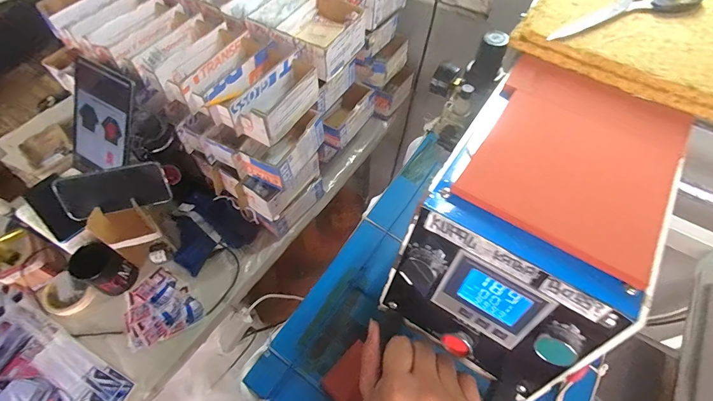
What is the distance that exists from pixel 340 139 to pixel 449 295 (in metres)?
0.607

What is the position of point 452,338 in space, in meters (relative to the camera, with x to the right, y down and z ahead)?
(0.085, 0.123, 0.321)

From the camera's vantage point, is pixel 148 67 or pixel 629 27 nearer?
pixel 629 27

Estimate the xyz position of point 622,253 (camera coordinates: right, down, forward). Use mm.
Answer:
(184, 37, 250)

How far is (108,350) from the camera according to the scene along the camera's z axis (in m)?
0.712

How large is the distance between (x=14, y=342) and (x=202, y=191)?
0.464m

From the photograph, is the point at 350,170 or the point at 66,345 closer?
the point at 66,345

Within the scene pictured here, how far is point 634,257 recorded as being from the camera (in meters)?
0.246

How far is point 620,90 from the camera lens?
0.331m

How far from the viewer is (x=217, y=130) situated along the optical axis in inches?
27.90

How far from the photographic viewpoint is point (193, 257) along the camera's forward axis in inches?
31.63

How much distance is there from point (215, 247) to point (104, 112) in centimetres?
36.3

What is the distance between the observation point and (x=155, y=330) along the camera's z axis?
727 millimetres

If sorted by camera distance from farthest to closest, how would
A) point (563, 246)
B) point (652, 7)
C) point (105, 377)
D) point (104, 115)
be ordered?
point (104, 115)
point (105, 377)
point (652, 7)
point (563, 246)

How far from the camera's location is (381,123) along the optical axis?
1015 millimetres

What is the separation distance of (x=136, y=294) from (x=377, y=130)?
70.9 centimetres

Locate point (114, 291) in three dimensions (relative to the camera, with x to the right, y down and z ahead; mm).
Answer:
(-512, 194, 765)

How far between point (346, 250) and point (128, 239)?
445 mm

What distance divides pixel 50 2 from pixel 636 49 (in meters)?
1.123

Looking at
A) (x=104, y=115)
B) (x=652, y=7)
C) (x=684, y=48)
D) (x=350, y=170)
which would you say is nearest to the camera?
(x=684, y=48)

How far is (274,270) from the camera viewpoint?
4.931ft

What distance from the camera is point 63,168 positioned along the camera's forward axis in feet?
2.777
